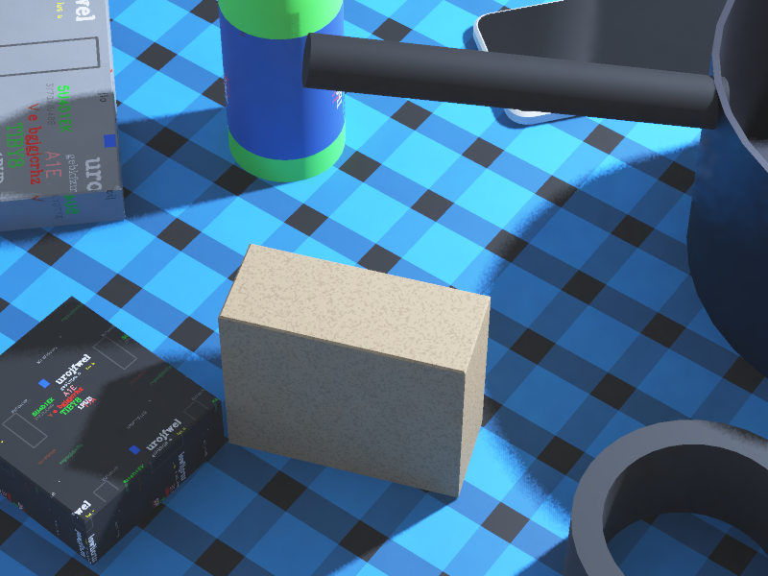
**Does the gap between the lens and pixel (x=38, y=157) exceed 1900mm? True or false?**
false

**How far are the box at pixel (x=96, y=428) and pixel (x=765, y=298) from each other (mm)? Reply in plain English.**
Roughly 279mm in a straight line.

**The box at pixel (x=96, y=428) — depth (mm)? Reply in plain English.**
I'd say 837mm.

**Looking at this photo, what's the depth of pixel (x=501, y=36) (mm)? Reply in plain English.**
Close to 1017mm.

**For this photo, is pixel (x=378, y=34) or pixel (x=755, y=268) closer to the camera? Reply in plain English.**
The nearer one is pixel (x=755, y=268).

